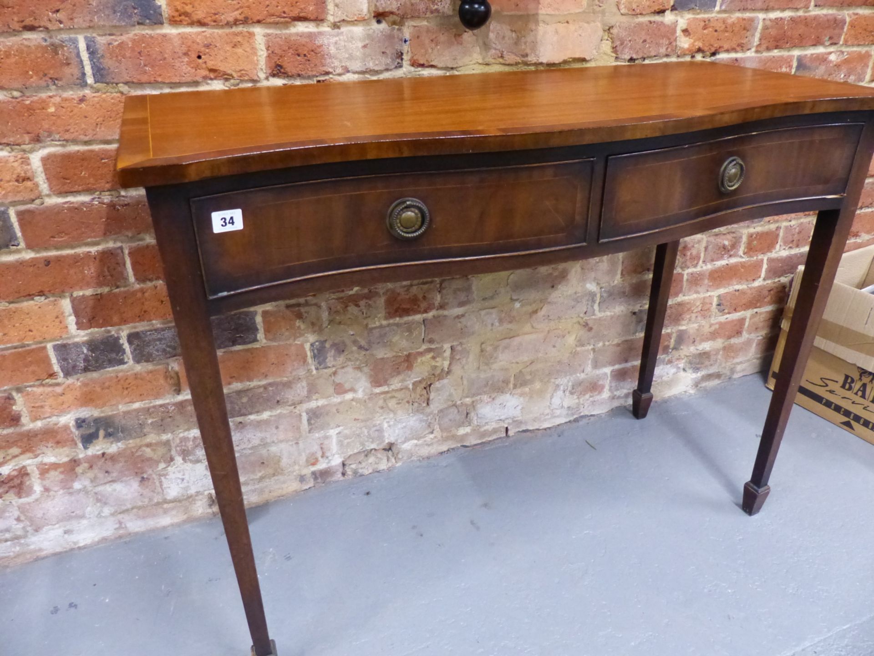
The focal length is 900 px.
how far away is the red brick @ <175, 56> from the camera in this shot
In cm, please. approximately 126.4 cm
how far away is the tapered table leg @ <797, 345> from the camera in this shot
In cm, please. approximately 144.5 cm
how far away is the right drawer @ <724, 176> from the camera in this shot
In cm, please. approximately 119.8 cm
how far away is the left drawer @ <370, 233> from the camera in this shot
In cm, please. approximately 105.2 cm
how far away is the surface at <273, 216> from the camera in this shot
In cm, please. approximately 100.5 cm
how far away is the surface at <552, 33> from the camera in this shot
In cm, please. approximately 147.3 cm
